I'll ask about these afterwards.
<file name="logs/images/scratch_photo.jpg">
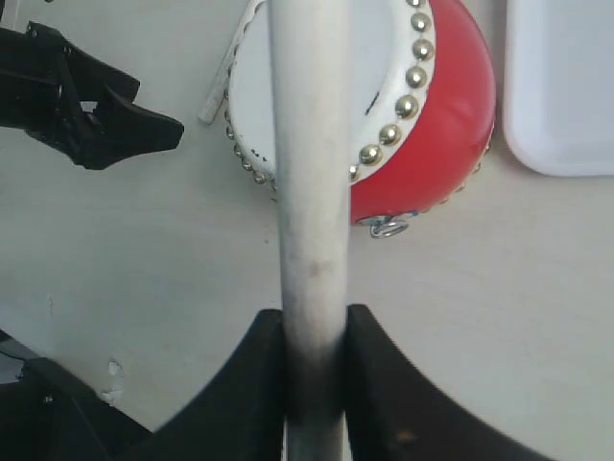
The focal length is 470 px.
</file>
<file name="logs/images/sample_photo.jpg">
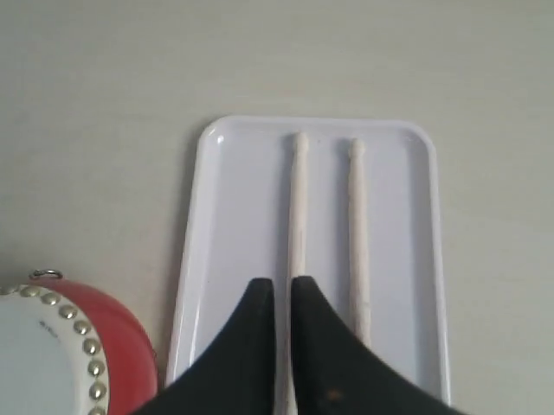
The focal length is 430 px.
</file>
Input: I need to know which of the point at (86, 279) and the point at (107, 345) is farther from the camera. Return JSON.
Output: {"result": "point at (86, 279)"}
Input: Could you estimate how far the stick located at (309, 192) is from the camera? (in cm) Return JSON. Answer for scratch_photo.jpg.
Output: {"result_cm": 8.4}
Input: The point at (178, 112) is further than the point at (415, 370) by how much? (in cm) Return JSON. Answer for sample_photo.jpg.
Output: {"result_cm": 7.2}
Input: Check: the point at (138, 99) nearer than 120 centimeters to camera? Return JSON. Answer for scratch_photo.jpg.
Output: {"result": true}
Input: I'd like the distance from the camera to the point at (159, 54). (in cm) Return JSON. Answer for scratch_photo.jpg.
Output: {"result_cm": 49.1}
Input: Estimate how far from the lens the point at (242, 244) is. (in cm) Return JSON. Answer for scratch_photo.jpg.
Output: {"result_cm": 38.5}
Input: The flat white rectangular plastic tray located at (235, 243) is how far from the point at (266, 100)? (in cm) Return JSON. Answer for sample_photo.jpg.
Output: {"result_cm": 12.9}
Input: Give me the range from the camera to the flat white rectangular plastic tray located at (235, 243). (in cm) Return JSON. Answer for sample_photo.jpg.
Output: {"result_cm": 33.9}
